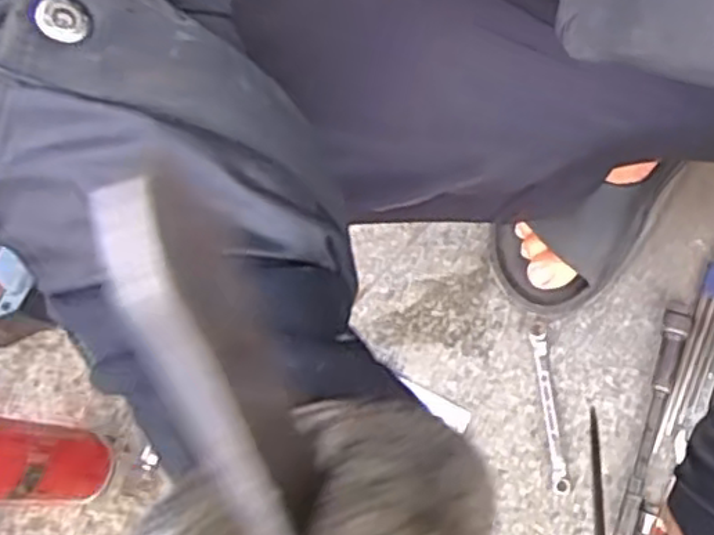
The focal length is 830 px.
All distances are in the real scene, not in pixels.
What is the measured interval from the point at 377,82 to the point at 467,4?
5.7 cm

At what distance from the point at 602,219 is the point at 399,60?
0.902 ft

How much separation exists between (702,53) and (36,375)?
644 mm

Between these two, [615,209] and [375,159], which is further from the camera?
[615,209]

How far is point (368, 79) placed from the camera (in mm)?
396

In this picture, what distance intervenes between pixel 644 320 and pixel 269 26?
411mm

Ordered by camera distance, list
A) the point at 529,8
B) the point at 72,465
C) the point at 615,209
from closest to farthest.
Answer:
the point at 529,8 → the point at 615,209 → the point at 72,465

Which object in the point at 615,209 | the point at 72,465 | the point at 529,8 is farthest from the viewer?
the point at 72,465

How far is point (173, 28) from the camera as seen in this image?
0.283 m

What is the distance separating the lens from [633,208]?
602mm

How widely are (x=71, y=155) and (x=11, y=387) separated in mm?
544

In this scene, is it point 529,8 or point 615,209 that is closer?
point 529,8

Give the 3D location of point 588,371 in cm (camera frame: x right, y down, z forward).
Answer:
(18.9, 8.4, 64.7)

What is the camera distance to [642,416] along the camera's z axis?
2.050 feet

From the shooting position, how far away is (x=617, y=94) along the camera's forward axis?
40.1cm

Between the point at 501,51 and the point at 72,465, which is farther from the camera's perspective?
the point at 72,465

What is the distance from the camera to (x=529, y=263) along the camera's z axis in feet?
2.157

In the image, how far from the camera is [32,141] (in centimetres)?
26.8

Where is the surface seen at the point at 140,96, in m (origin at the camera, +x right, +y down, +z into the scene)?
(-0.060, -0.051, 0.268)

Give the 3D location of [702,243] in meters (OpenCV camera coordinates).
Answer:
(0.290, -0.021, 0.652)

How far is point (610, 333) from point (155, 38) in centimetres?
47.5

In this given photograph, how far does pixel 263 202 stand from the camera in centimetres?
25.9

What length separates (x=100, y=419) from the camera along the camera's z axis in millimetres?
729
